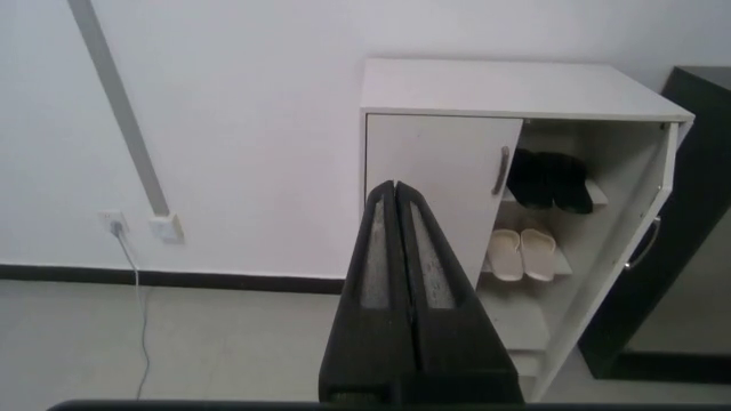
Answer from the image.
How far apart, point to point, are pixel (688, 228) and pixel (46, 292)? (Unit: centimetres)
They're about 169.0 cm apart.
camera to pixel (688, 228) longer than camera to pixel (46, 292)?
No
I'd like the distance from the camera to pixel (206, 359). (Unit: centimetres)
It's roughly 103.0 cm from the lens.
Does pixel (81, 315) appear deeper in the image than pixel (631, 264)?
Yes
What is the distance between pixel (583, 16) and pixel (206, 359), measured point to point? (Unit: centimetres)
Around 119.1 cm.
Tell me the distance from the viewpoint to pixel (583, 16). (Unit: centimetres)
About 70.5 cm.
